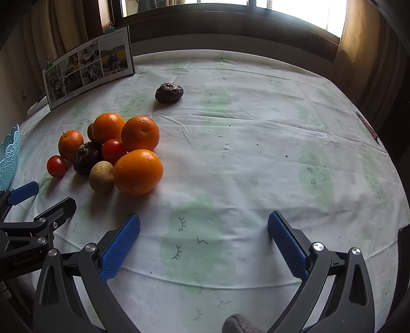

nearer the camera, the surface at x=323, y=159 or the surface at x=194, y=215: surface at x=194, y=215
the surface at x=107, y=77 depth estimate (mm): 292
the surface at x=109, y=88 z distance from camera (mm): 274
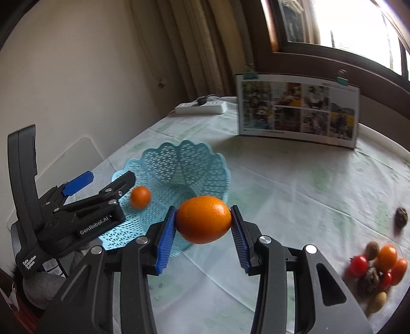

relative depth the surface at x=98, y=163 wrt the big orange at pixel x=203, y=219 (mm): 570
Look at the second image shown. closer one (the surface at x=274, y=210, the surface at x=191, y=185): surface at x=274, y=210
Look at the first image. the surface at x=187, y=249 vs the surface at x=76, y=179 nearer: surface at x=187, y=249
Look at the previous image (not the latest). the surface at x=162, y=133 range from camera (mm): 171
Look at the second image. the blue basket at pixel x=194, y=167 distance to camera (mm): 271
